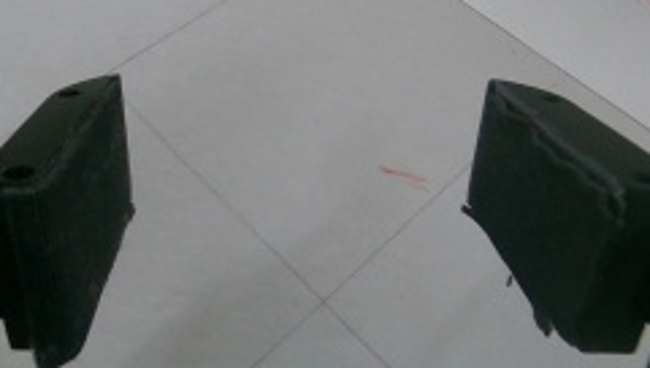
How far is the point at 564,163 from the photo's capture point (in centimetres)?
8.9

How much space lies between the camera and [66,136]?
0.082m

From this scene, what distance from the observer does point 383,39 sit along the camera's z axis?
0.602 feet

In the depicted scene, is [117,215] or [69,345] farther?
[117,215]

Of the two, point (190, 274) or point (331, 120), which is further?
point (331, 120)

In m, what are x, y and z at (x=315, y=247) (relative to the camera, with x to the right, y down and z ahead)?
(-0.003, 0.016, 0.146)

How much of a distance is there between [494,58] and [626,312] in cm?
11.3

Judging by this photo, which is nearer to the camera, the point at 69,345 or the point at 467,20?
the point at 69,345

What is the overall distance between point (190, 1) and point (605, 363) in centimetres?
15.2

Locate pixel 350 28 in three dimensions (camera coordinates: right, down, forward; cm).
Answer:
(0.7, -4.9, 18.5)

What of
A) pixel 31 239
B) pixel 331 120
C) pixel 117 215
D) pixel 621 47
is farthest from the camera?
pixel 621 47

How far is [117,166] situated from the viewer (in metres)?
0.102

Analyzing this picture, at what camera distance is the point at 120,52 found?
172mm

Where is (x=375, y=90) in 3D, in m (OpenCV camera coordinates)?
(0.014, -0.027, 0.173)

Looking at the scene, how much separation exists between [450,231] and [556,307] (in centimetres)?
6.0

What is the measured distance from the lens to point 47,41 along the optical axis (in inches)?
6.74

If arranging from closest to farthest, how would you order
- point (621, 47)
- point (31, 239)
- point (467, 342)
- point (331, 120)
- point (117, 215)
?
1. point (31, 239)
2. point (117, 215)
3. point (467, 342)
4. point (331, 120)
5. point (621, 47)

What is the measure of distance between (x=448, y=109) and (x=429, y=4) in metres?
0.042

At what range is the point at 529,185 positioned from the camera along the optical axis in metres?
0.098

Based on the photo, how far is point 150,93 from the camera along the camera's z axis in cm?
16.5

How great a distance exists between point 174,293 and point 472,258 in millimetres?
73

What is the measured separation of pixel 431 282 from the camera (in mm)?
145

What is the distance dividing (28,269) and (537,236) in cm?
7.6
